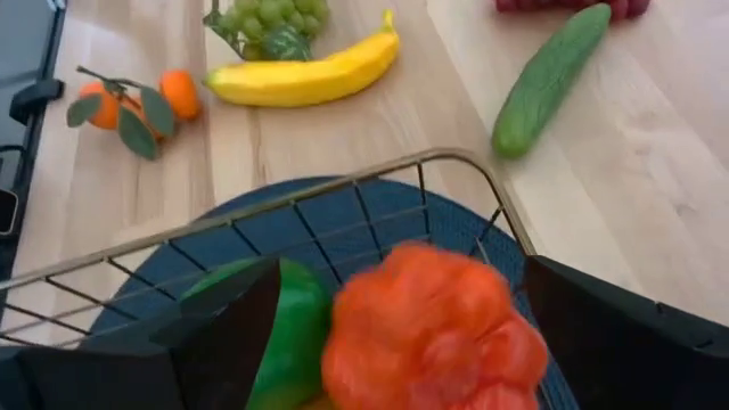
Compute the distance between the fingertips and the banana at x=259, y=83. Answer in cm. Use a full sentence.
Distance from the claw tips to the banana at x=259, y=83 is estimated at 26.9 cm.
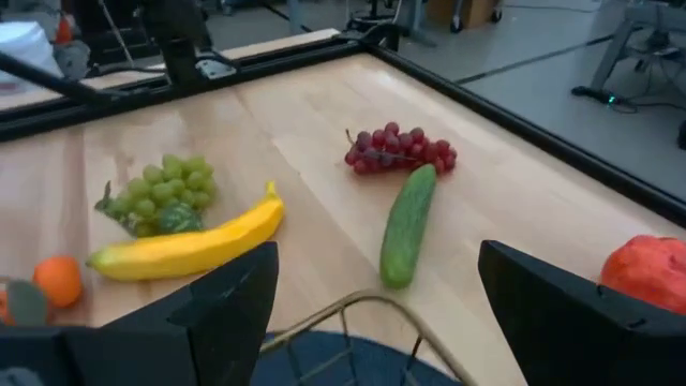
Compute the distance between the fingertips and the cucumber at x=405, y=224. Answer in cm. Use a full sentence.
Distance from the claw tips to the cucumber at x=405, y=224 is estimated at 21.7 cm.
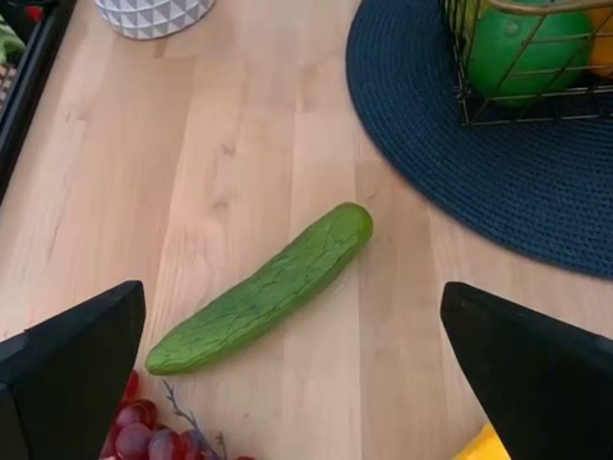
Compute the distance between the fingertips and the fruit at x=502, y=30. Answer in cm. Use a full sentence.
Distance from the claw tips to the fruit at x=502, y=30 is estimated at 22.5 cm.
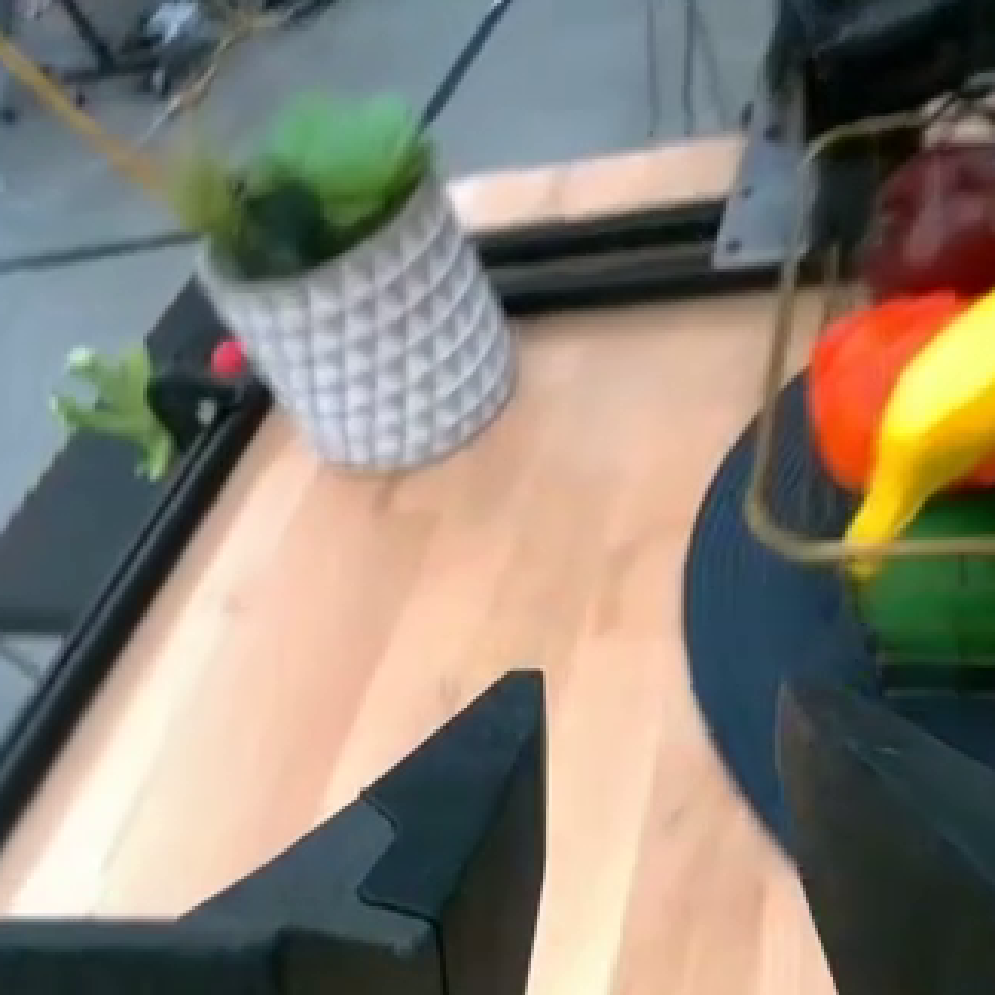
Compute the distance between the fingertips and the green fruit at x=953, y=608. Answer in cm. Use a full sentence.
Distance from the claw tips to the green fruit at x=953, y=608 is estimated at 21.6 cm.
